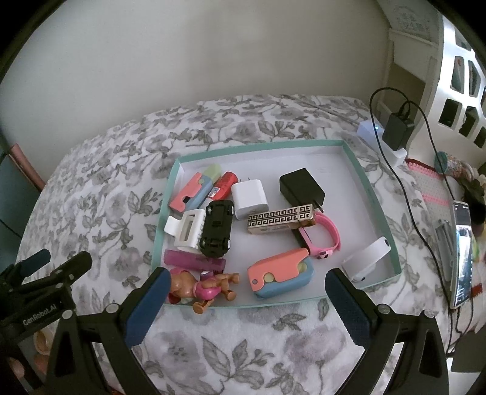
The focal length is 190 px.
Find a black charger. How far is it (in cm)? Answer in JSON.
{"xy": [300, 186], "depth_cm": 22.6}
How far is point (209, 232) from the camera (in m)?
0.216
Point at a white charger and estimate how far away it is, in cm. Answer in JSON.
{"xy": [249, 199], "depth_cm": 23.0}
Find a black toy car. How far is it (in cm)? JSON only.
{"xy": [216, 232], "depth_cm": 21.5}
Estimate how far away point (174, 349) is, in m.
0.168
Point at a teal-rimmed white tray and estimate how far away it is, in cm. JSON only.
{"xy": [369, 190], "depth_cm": 22.3}
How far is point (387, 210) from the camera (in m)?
0.226
